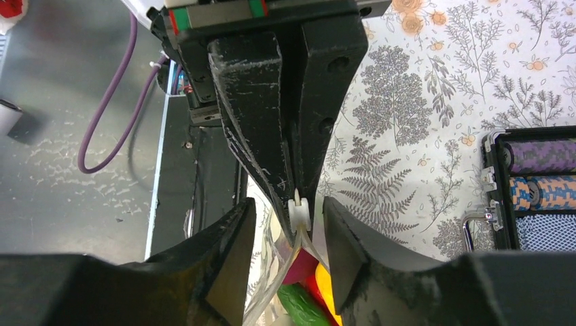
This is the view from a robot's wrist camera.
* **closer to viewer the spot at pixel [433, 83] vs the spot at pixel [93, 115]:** spot at pixel [433, 83]
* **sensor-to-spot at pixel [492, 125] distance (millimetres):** 389
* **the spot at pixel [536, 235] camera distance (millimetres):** 333
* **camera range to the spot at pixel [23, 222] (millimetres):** 465
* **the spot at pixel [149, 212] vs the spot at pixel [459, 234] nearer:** spot at pixel [459, 234]
